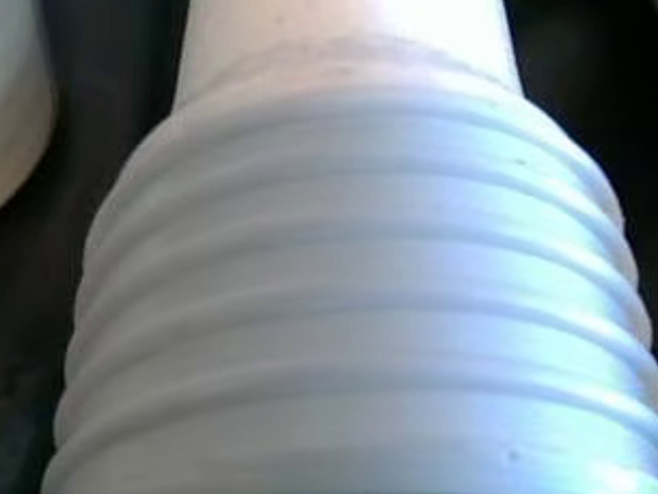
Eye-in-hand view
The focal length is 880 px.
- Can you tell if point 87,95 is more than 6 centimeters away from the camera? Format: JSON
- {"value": true}
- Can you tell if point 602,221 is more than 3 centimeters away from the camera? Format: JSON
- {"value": true}
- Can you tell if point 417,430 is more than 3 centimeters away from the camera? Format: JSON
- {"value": true}
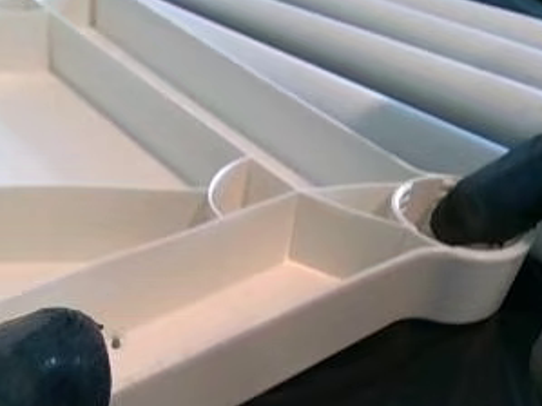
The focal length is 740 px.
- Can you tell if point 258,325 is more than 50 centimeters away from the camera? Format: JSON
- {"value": false}
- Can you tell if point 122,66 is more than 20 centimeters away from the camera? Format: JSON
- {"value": true}
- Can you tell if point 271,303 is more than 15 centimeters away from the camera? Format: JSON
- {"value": true}
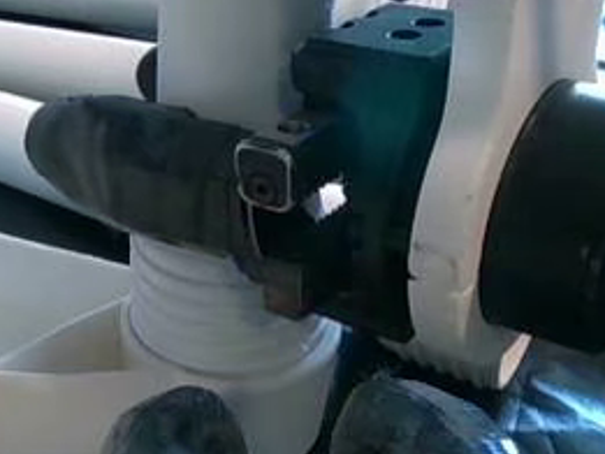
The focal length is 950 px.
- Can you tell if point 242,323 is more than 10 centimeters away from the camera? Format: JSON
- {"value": true}
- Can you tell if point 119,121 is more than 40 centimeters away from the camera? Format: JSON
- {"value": false}
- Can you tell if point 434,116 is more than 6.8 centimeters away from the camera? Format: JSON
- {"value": true}
